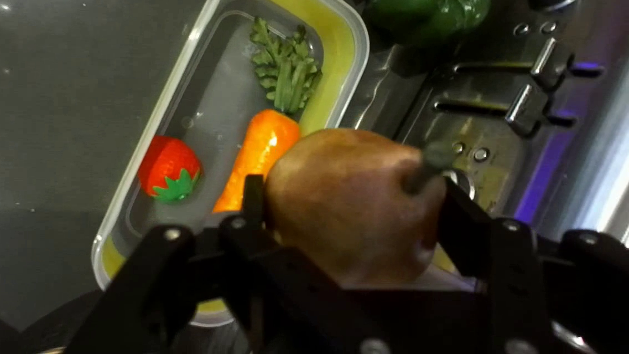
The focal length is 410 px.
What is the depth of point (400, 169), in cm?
12.7
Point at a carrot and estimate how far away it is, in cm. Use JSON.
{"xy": [273, 128], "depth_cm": 29.1}
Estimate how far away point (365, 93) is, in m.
0.360
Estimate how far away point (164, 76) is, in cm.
30.4
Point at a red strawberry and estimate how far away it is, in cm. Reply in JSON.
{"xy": [170, 167], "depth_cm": 26.7}
